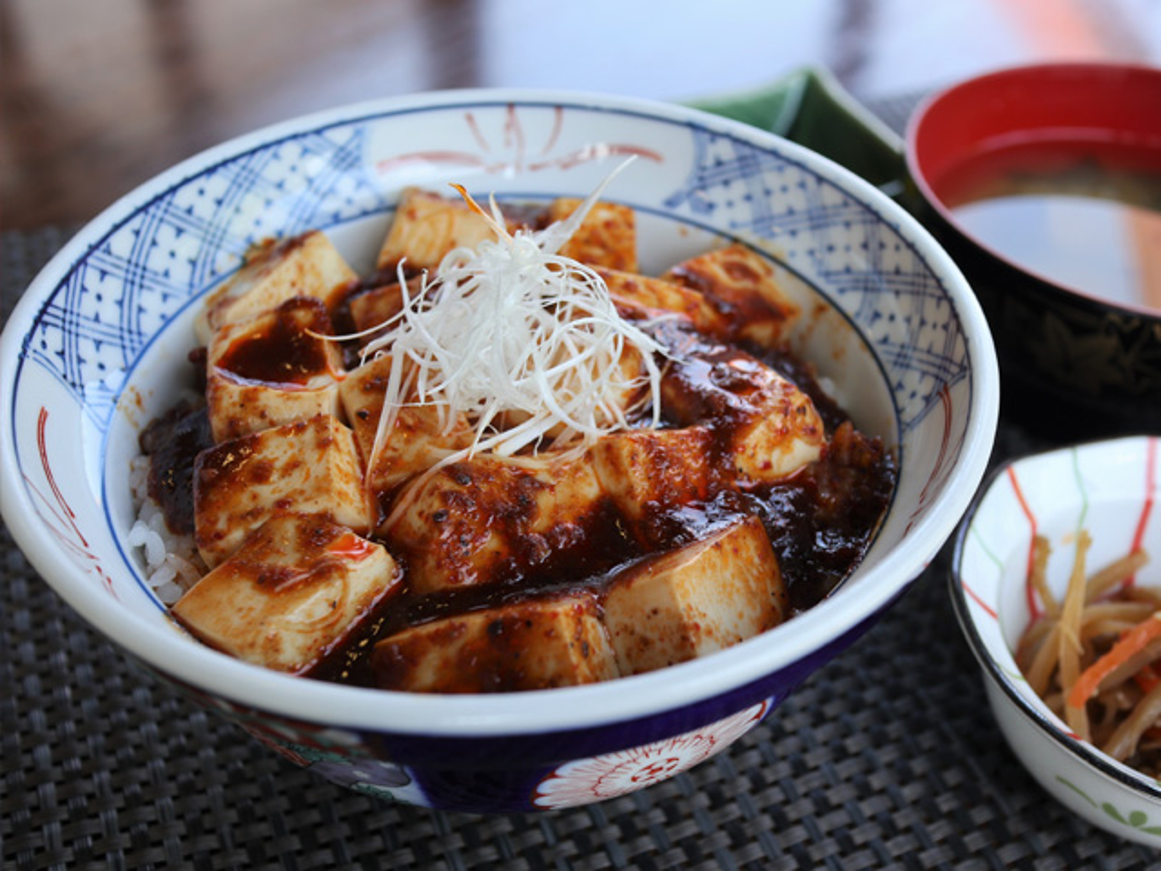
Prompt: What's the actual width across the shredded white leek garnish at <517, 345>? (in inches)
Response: about 2.0 inches

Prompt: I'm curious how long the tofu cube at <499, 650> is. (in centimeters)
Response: about 3.6 centimeters

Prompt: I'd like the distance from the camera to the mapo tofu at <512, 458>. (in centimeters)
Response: about 26.5 centimeters

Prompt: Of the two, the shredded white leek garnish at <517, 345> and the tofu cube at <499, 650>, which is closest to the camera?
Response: the tofu cube

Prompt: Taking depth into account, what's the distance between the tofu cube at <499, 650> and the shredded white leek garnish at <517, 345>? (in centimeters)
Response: about 6.4 centimeters

